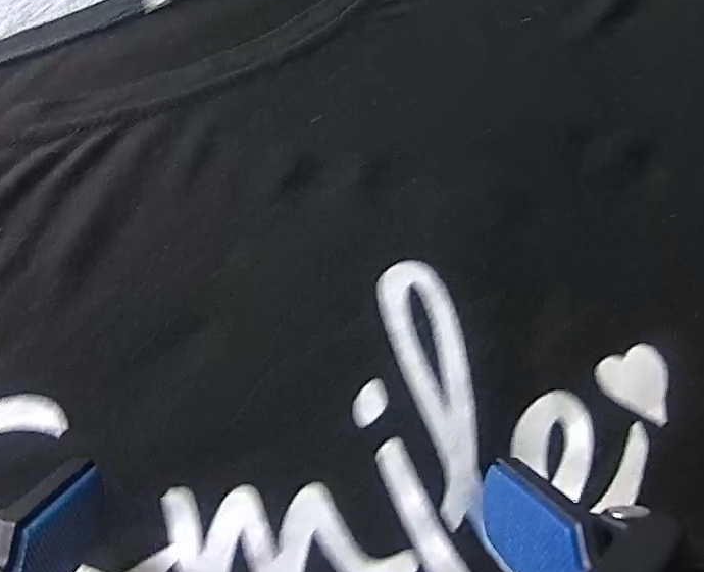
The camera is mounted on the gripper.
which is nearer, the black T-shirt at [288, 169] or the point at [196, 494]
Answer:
the point at [196, 494]
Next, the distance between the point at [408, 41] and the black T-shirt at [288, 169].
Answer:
7.3 cm
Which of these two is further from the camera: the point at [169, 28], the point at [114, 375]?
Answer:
the point at [169, 28]
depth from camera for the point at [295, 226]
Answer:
21.5 cm
